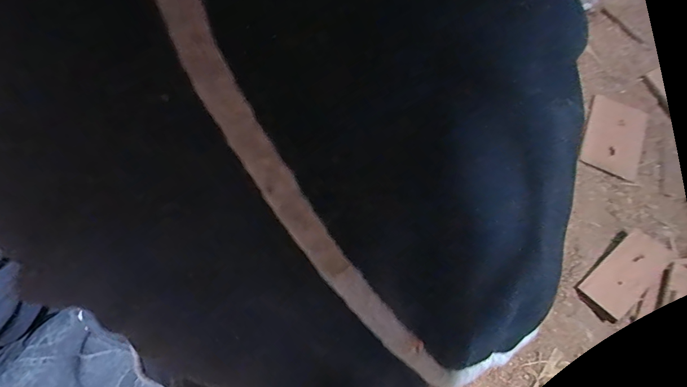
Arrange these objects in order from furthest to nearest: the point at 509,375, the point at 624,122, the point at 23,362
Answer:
the point at 624,122, the point at 509,375, the point at 23,362

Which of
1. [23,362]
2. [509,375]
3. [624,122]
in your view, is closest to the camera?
[23,362]

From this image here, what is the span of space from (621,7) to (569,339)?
53.3 cm

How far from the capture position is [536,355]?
0.46m

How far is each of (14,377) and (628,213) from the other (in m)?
0.69

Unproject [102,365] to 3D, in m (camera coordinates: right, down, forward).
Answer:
(-0.197, 0.140, 0.321)

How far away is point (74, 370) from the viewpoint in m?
0.31

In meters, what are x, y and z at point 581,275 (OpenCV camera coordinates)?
(0.293, 0.101, 0.481)

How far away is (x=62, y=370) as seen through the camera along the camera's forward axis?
30.9 cm

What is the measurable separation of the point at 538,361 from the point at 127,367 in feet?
1.41

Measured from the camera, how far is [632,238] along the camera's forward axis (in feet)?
1.62

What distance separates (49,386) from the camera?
0.30 meters

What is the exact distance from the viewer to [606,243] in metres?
0.50

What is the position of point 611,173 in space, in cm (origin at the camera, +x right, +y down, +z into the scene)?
(37.8, -2.8, 55.2)

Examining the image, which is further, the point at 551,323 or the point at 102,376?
the point at 551,323

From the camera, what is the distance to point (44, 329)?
325mm

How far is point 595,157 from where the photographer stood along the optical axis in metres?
0.56

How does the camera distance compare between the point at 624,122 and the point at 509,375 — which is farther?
the point at 624,122

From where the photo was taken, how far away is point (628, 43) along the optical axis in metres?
0.60

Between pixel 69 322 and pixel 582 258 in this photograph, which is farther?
pixel 582 258

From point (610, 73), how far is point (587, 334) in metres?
0.40

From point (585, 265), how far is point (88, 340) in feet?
1.77
